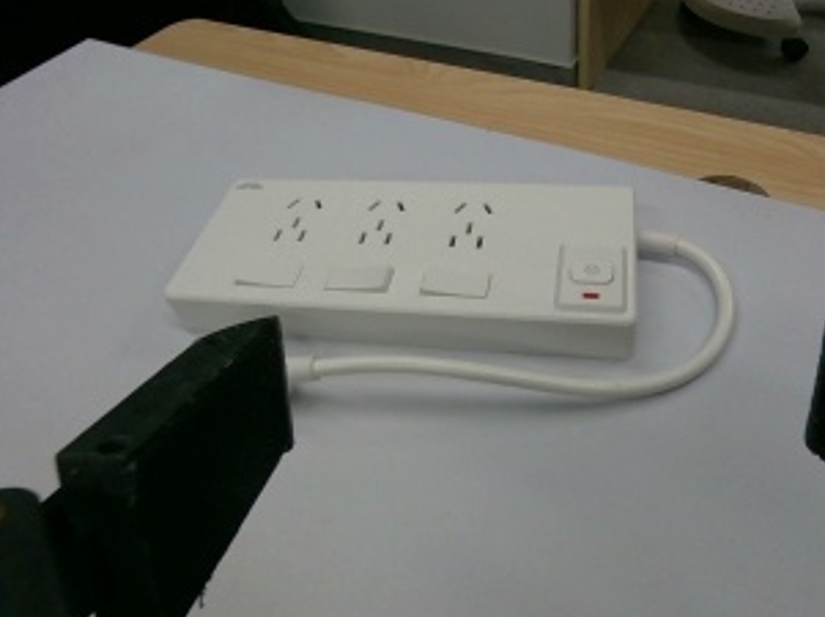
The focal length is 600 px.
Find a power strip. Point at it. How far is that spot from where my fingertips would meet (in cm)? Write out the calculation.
Where the fingertips would meet: pixel (542, 336), depth ≈ 11.2 cm
Power strip: pixel (470, 267), depth ≈ 26.5 cm
Ahead = object depth − fingertip depth = 26.5 − 11.2 = 15.3 cm
Right of the fingertips ≈ -2.0 cm
Down from the fingertips ≈ -2.1 cm
Straight-line distance = √(ahead² + right² + down²) = √(15.3² + (-2.0)² + (-2.1)²) = 15.6 cm
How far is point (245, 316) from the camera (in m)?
0.272
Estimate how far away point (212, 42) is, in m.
0.542
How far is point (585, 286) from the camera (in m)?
0.248
